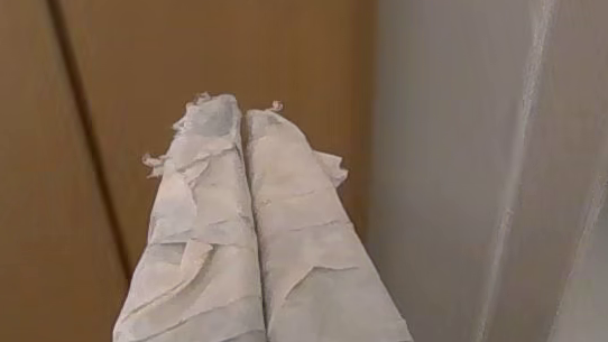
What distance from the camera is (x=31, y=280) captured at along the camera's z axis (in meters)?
0.61

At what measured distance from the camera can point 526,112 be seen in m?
0.49

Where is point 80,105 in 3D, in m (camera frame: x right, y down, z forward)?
(-0.148, -0.043, 0.463)

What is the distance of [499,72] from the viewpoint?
471 mm

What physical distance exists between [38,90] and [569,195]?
0.36m

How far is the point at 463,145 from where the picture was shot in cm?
51.6

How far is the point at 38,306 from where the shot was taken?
0.64 m

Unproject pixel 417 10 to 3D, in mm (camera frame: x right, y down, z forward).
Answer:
(65, -97, 458)

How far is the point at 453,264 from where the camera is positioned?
1.953 ft

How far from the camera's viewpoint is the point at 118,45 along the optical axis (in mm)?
423

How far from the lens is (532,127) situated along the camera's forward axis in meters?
0.49

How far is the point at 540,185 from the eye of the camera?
0.53m

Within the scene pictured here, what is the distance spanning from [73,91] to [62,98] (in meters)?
0.01

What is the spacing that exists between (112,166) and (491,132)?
25.2 cm

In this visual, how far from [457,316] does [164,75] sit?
344 millimetres

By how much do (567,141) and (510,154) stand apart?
33mm

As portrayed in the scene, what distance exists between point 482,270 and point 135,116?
0.30 m

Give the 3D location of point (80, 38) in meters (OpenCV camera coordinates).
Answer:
(-0.137, -0.081, 0.427)
